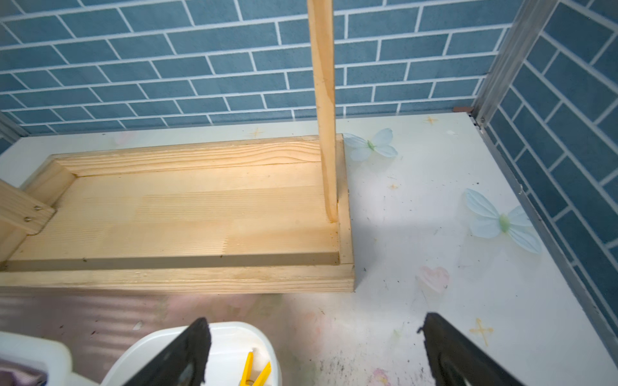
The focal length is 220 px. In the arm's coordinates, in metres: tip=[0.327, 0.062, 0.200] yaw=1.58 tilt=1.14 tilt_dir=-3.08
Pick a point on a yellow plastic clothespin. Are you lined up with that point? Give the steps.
Yellow plastic clothespin: at (265, 373)
Spot straight below the gripper: (331, 362)
Offset right in the picture ≈ -0.071 m
Offset up in the picture ≈ -0.010 m
Picture right, in the arm's axes = (cos(yaw), sin(yaw)) = (cos(1.58), sin(1.58)) = (-0.009, 1.000)
Picture up, in the arm's axes = (-sin(yaw), cos(yaw)) = (-1.000, -0.009)
Move = offset right * picture right + offset up * picture up = -0.071 * (-0.009, 1.000) + (-0.010) * (-1.000, -0.009) = (0.011, -0.071) m
Goal = tip + move = (0.327, 0.062) + (0.011, -0.071) = (0.338, -0.009) m
Length of the move = sqrt(0.011^2 + (-0.071)^2) = 0.072 m
Lined up (within 0.02 m)? 0.072 >= 0.02, so no
